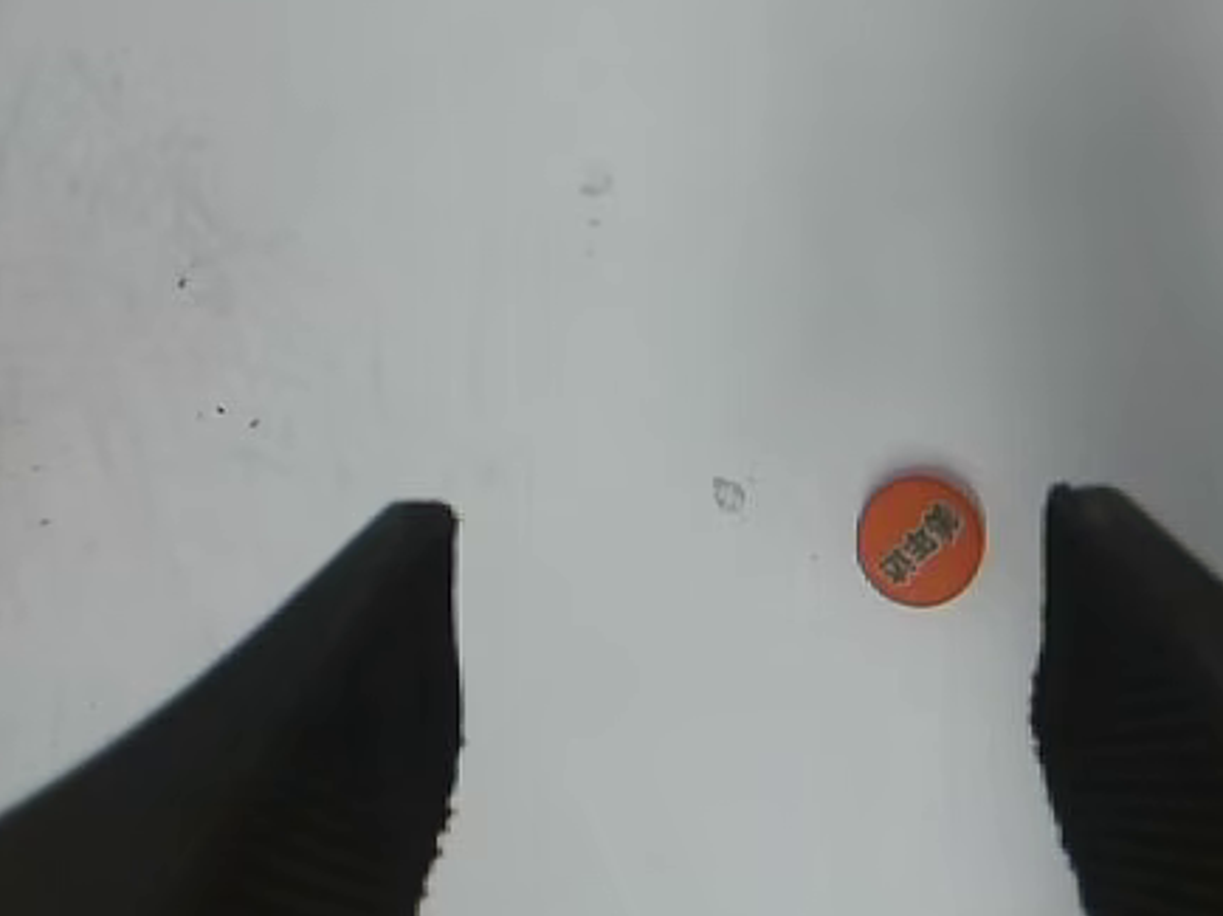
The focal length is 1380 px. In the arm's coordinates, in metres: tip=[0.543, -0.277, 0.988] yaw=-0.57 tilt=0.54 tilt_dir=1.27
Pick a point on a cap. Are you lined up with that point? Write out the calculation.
Cap: at (920, 542)
Where the gripper would land: (872, 499)
Gap right in the image ~ 0.011 m
Gap up in the image ~ -0.010 m
Image right, in the arm's axes = (cos(yaw), sin(yaw)) = (cos(-0.57), sin(-0.57)) = (0.842, -0.540)
Image up, in the arm's axes = (-sin(yaw), cos(yaw)) = (0.540, 0.842)
Move = gap right * image right + gap up * image up = 0.011 * (0.842, -0.540) + (-0.010) * (0.540, 0.842) = (0.004, -0.014) m
New position = tip + move = (0.543, -0.277) + (0.004, -0.014) = (0.547, -0.291) m
Length of the move = sqrt(0.004**2 + (-0.014)**2) = 0.015 m
Lined up (within 0.02 m)? 0.015 < 0.02, so yes
